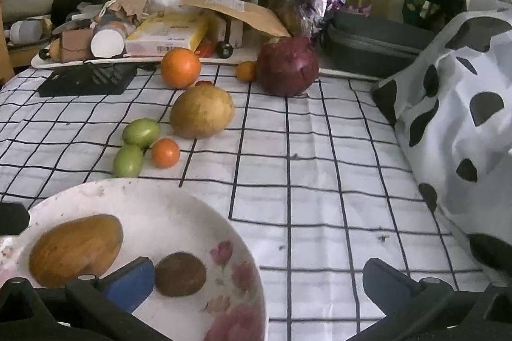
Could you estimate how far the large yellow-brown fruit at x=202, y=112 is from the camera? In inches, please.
11.2
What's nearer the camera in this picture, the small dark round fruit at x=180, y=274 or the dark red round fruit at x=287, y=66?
small dark round fruit
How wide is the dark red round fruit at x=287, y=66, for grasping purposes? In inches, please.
3.1
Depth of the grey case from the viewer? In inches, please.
14.8
